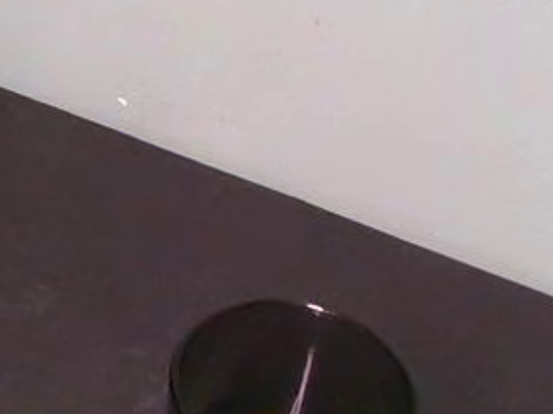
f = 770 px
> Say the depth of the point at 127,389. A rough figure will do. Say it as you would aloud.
two hundred sixty-five millimetres
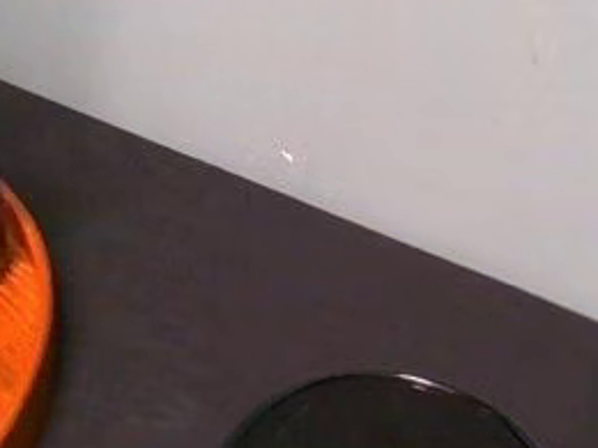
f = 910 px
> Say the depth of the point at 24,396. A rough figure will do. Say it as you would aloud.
two hundred sixty-nine millimetres
